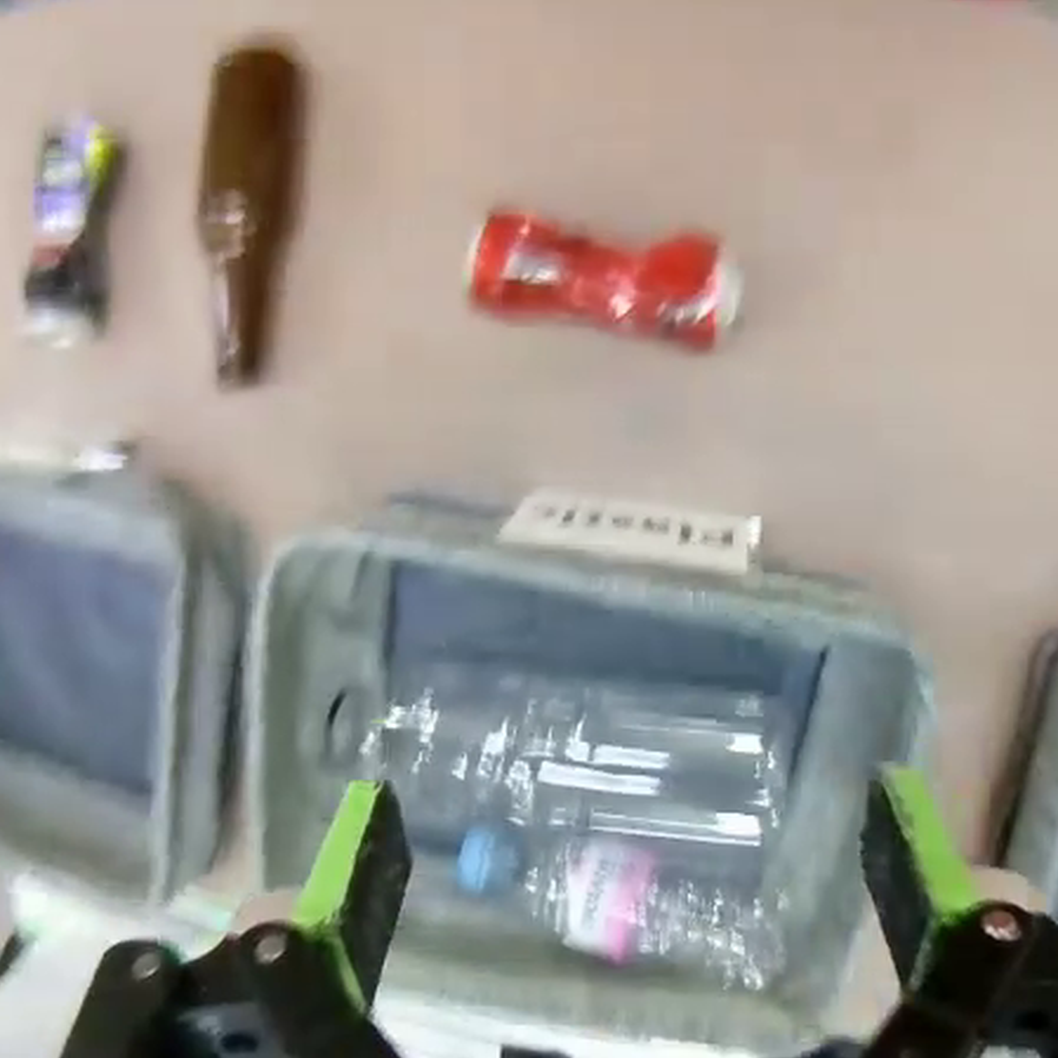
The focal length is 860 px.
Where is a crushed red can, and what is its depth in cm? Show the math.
Location: (531, 269)
Endpoints: (469, 251), (739, 298)
Size in the image = √((739 − 469)² + (298 − 251)²) = 274 px
Real size ≈ 12.6 cm
Depth = focal length × real size / size in the image = 860 × 12.6 / 274 = 39.5 cm
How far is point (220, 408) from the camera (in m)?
0.45
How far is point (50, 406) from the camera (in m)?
0.46
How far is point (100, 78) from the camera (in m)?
0.44
